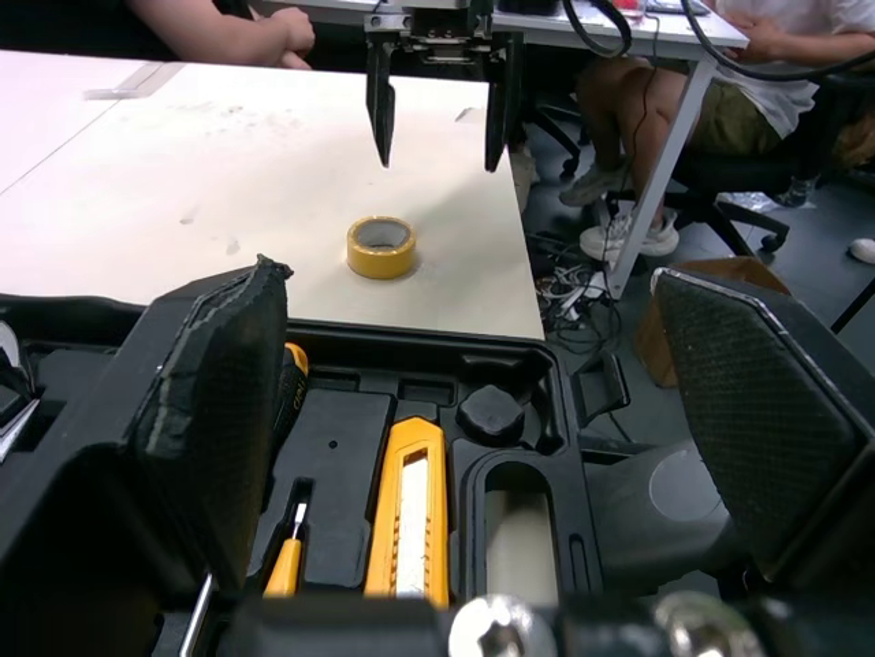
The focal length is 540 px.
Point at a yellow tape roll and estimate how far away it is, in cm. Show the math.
Position in the image: (380, 242)
Endpoints: (347, 247), (414, 247)
Size in pixels = 414 - 347 = 67 px
Actual size: about 4.2 cm
Distance = focal length * actual size / size in pixels = 540 * 4.2 / 67 = 33.9 cm
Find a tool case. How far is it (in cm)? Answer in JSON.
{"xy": [107, 516], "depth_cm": 5.7}
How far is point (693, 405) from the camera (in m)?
0.088
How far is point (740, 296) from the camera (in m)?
0.077
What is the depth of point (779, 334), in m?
0.068
